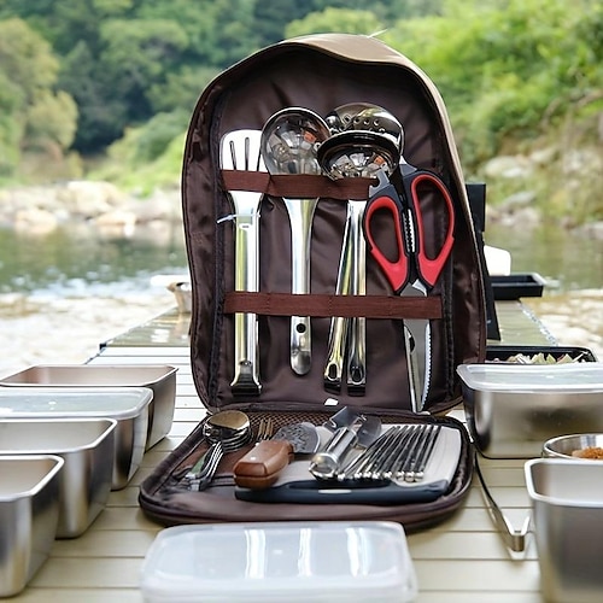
> the brown utensil bag, width
Tell me briefly.
roughly 0.27 m
> Let me know the length of the ladle at [341, 161]. Tell me briefly.
Estimated 0.26 m.
> Looking at this picture, how long is the scissors? Answer in a sentence.
It's 0.23 m long.
